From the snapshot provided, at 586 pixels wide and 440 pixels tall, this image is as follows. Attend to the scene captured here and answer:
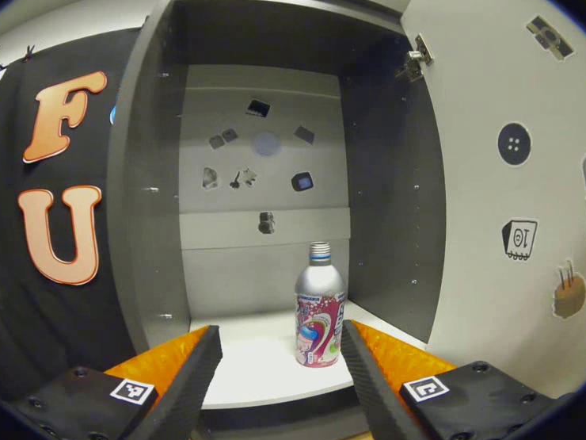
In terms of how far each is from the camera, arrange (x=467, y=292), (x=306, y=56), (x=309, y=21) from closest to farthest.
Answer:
1. (x=467, y=292)
2. (x=309, y=21)
3. (x=306, y=56)

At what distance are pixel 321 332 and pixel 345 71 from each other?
63.6cm

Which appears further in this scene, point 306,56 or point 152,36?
point 306,56

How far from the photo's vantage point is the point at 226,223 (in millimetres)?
487

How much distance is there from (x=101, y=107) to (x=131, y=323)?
705 millimetres

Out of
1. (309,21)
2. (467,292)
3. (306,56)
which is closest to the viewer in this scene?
(467,292)

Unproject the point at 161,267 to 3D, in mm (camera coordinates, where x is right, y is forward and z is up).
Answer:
(-166, 285, -70)

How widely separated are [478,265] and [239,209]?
43.2 centimetres

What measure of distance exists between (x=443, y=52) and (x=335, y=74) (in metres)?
0.381

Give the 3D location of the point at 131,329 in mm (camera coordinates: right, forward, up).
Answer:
(-139, 169, -111)

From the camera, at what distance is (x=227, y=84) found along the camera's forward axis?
48.1 centimetres

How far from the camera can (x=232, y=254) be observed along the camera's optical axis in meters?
0.495

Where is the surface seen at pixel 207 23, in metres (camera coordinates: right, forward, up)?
(-0.147, 0.299, 0.399)

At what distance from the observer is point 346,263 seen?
22.87 inches

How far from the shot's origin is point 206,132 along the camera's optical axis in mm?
471

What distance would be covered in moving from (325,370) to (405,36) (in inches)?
24.85

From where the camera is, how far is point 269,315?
0.491m

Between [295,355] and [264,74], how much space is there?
651 mm

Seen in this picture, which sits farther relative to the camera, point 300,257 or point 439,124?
point 300,257

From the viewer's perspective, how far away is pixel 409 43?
11.78 inches

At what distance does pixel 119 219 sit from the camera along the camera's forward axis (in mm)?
168

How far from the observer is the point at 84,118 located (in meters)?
0.483

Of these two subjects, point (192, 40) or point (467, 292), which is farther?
point (192, 40)
